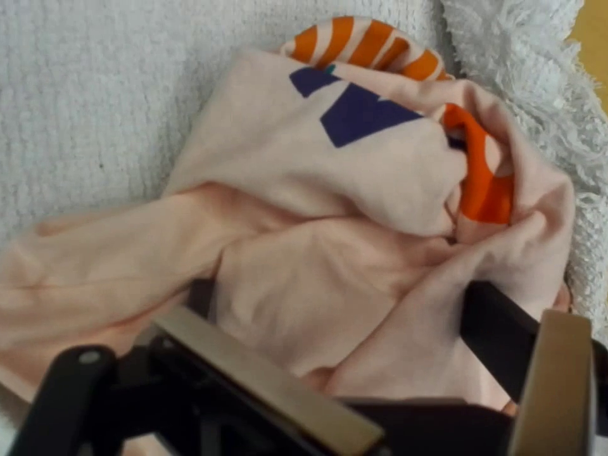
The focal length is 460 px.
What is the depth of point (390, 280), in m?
0.154
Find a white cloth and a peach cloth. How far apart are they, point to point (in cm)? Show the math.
White cloth: at (21, 113), depth ≈ 16.0 cm
Peach cloth: at (329, 232), depth ≈ 15.3 cm
Offset in the image plane ≈ 11.2 cm
Depth offset = 16.0 - 15.3 = 0.7 cm
Distance = sqrt(offset in the image plane^2 + depth offset^2) = sqrt(11.2^2 + 0.7^2) = 11.2 cm
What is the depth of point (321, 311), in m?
0.152
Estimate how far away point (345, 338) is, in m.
0.151
